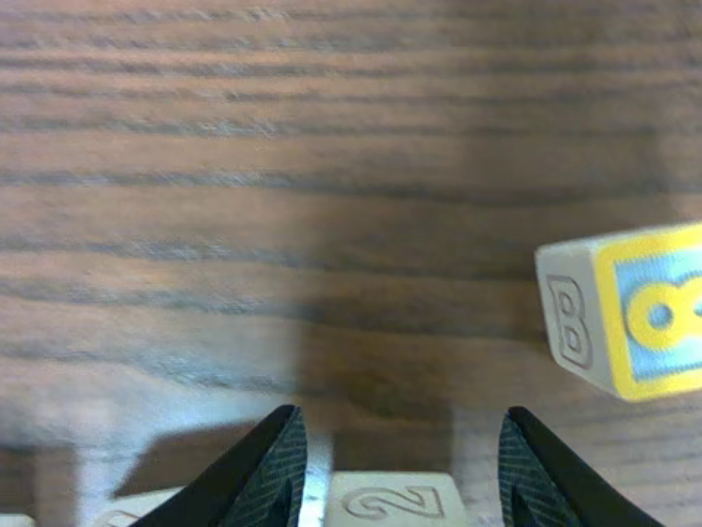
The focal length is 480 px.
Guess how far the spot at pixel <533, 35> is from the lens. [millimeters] Estimated at 112 mm.
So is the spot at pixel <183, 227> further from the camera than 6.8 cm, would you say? Yes
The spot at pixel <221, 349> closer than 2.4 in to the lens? No
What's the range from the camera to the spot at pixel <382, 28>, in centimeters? It's 11.3 cm away.
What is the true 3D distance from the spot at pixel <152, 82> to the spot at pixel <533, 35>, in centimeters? roughly 9.1 cm
